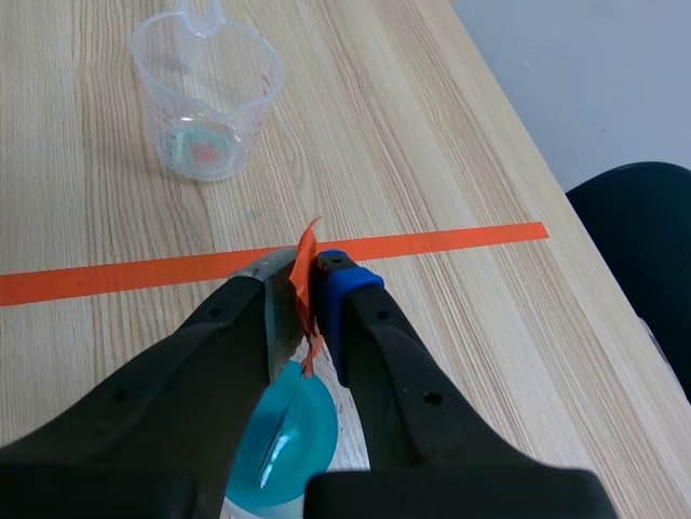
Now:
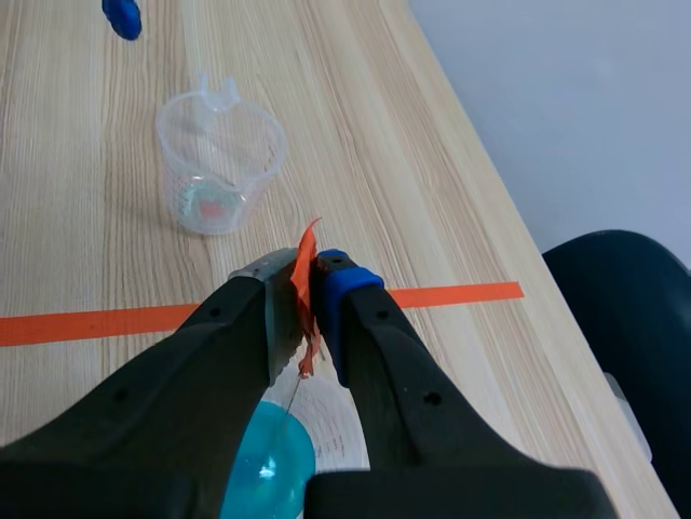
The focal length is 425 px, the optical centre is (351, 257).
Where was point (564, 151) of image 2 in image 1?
[578, 89]
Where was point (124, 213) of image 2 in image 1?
[107, 160]
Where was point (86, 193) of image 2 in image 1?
[62, 139]
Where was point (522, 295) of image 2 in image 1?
[546, 236]
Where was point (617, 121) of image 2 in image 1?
[637, 51]
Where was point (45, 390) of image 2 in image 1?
[31, 355]
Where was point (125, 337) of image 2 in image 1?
[117, 295]
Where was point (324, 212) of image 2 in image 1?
[329, 156]
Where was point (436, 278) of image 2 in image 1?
[455, 220]
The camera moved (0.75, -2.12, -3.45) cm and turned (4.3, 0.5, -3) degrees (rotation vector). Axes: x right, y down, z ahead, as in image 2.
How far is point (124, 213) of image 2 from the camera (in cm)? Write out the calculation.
Match in image 1: (107, 160)
Lens distortion: small
Corrected for the turn = (107, 160) rotated by (-4.3, -0.5, 3) degrees = (110, 180)
Shift in y = 180 − 213 = -33 px
Pixels from centre = 180 − 257 = -77 px
Depth = (focal length × move down − pixels from centre × move ahead) / shift = (425 × (-2.12) − (-77) × (-3.45)) / (-33) = (-901 − 265.65) / (-33) = -1166.65 / (-33) = 35.4 cm
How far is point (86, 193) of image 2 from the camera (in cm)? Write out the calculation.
Match in image 1: (62, 139)
Lens distortion: small
Corrected for the turn = (62, 139) rotated by (-4.3, -0.5, 3) degrees = (68, 157)
Shift in y = 157 − 193 = -36 px
Pixels from centre = 157 − 257 = -100 px
Depth = (focal length × move down − pixels from centre × move ahead) / shift = (425 × (-2.12) − (-100) × (-3.45)) / (-36) = (-901 − 345) / (-36) = -1246 / (-36) = 34.6 cm
